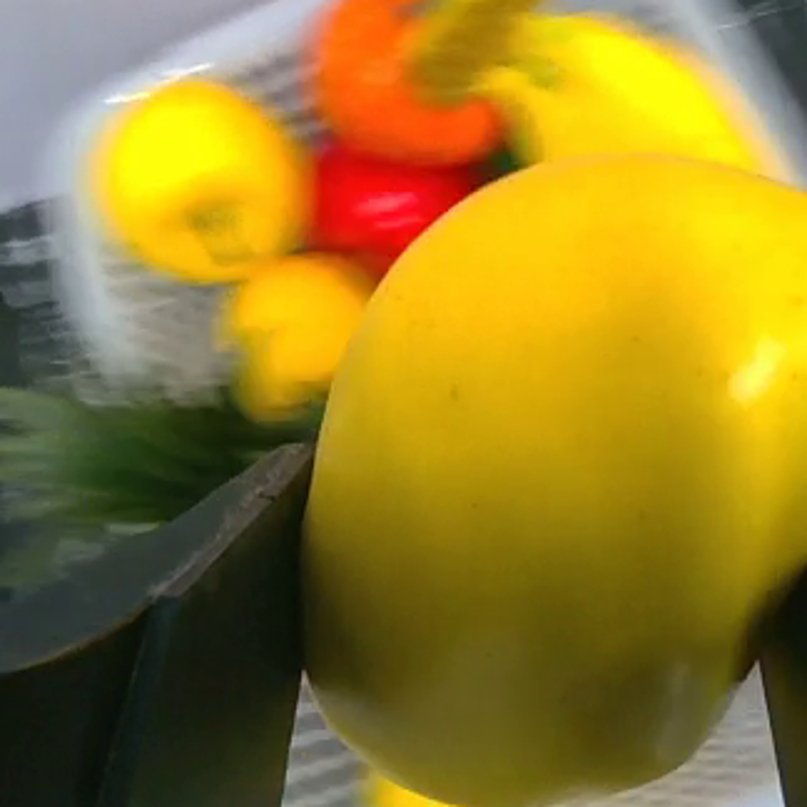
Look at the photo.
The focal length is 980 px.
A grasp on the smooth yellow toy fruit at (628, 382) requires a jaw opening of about six centimetres.
